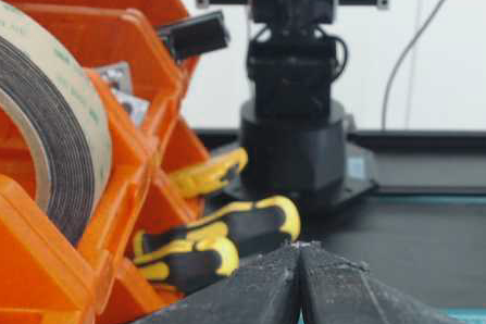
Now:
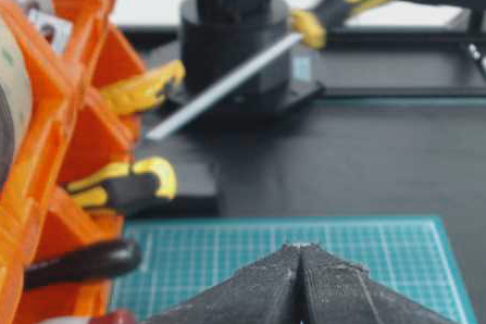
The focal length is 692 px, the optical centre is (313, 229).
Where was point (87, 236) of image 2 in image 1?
[150, 306]
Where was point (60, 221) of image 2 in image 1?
[125, 289]
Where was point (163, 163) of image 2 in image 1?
[225, 242]
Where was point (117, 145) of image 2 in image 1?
[182, 224]
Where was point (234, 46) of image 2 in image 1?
[292, 143]
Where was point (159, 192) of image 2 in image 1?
[219, 271]
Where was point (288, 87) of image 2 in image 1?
[343, 184]
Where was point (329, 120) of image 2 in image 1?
[383, 216]
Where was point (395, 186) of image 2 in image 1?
[450, 280]
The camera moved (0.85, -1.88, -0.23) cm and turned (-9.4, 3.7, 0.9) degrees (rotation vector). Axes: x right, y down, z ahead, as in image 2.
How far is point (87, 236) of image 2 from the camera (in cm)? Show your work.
In image 1: (150, 306)
Lens distortion: small
Corrected for the turn = (150, 306) rotated by (9.4, -3.7, -0.9) degrees = (103, 195)
Parallax in y = 195 − 236 = -41 px
Pixels from centre = 195 − 229 = -34 px
Depth = (focal length × move down − pixels from centre × move ahead) ÷ parallax = (692 × (-1.88) − (-34) × (-0.23)) ÷ (-41) = (-1300.96 − 7.82) ÷ (-41) = -1308.78 ÷ (-41) = 31.9 cm
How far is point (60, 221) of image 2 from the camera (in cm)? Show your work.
In image 1: (125, 289)
Lens distortion: small
Corrected for the turn = (125, 289) rotated by (9.4, -3.7, -0.9) degrees = (76, 179)
Parallax in y = 179 − 221 = -42 px
Pixels from centre = 179 − 229 = -50 px
Depth = (focal length × move down − pixels from centre × move ahead) ÷ parallax = (692 × (-1.88) − (-50) × (-0.23)) ÷ (-42) = (-1300.96 − 11.5) ÷ (-42) = -1312.46 ÷ (-42) = 31.2 cm
